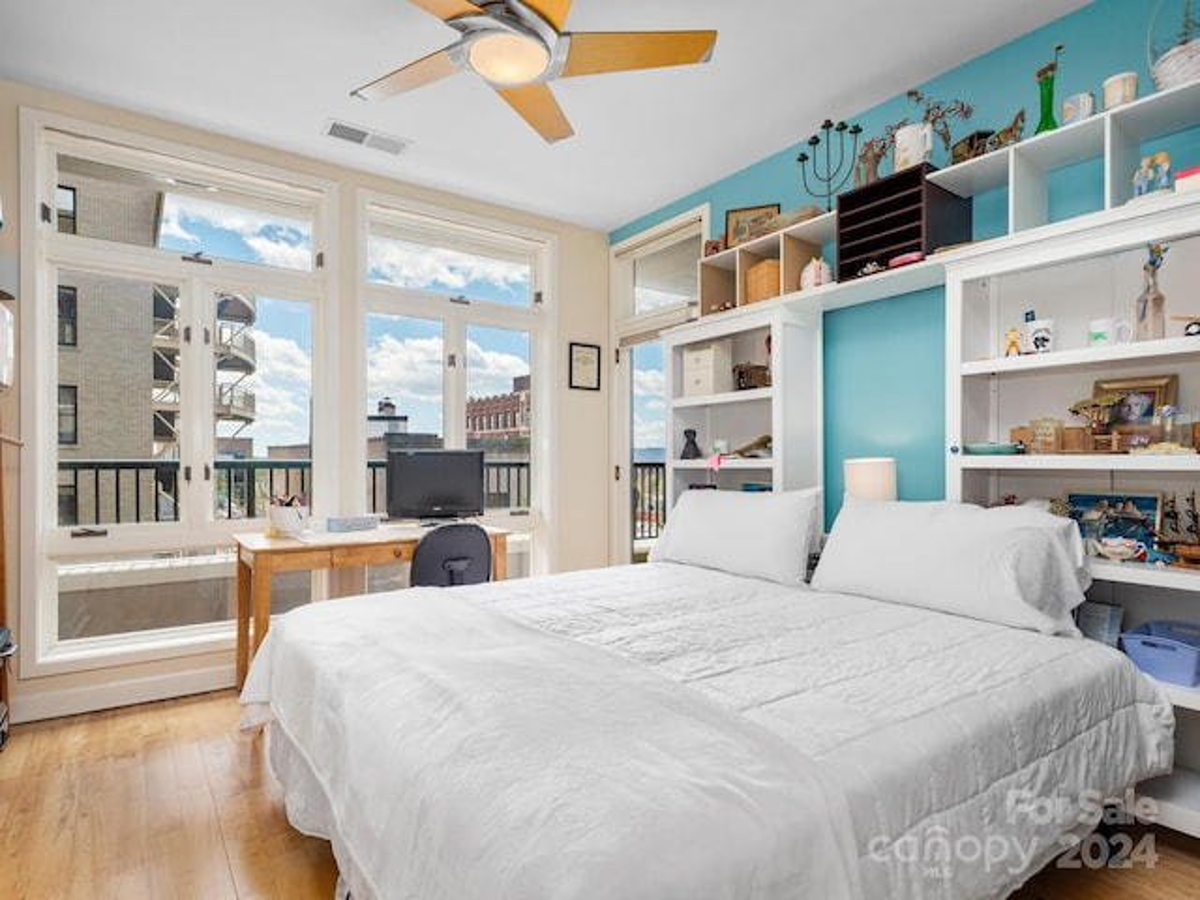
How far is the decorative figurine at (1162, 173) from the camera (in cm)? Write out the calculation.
Edges: (1160, 152), (1164, 189)
Physical span ≈ 12.0 cm
Apparent span = √((1164 − 1160)² + (189 − 152)²) = 37 px
Focal length ≈ 650 px
Depth = focal length × physical span ÷ apparent span = 650 × 12.0 ÷ 37 = 210.8 cm
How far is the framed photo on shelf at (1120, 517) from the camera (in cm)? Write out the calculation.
Edges: (1068, 515), (1161, 516)
Physical span ≈ 31.6 cm
Apparent span = √((1161 − 1068)² + (516 − 515)²) = 93 px
Depth = focal length × physical span ÷ apparent span = 650 × 31.6 ÷ 93 = 220.9 cm
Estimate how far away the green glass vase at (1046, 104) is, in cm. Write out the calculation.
Edges: (1048, 74), (1045, 132)
Physical span ≈ 20.6 cm
Apparent span = √((1048 − 1045)² + (132 − 74)²) = 58 px
Depth = focal length × physical span ÷ apparent span = 650 × 20.6 ÷ 58 = 230.9 cm
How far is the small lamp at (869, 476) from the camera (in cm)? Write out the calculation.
Edges: (843, 478), (897, 478)
Physical span ≈ 23.1 cm
Apparent span = 897 − 843 = 54 px
Depth = focal length × physical span ÷ apparent span = 650 × 23.1 ÷ 54 = 278.1 cm
